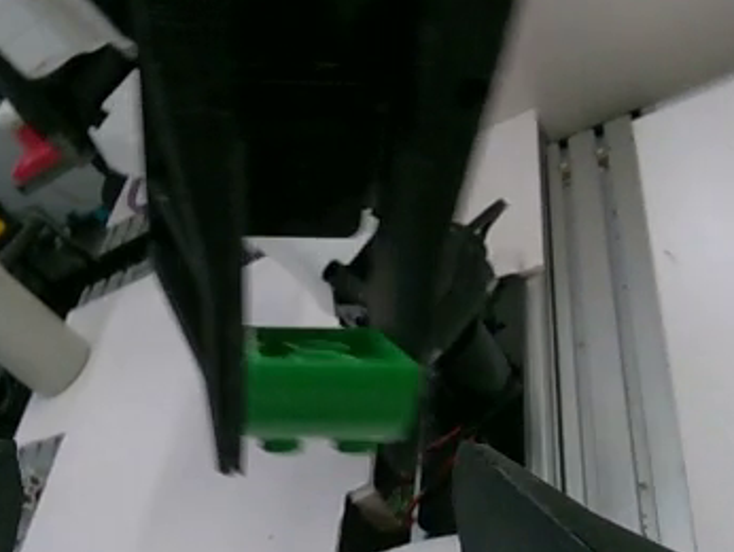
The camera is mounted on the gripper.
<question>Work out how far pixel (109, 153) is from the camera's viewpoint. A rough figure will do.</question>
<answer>53 cm</answer>
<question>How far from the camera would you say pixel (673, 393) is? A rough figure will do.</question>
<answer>49 cm</answer>
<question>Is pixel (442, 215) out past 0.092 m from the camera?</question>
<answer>yes</answer>
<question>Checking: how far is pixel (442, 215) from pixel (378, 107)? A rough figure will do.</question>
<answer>4 cm</answer>
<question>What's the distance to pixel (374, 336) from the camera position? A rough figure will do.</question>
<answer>18 cm</answer>
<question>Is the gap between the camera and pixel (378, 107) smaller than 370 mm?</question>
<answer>yes</answer>
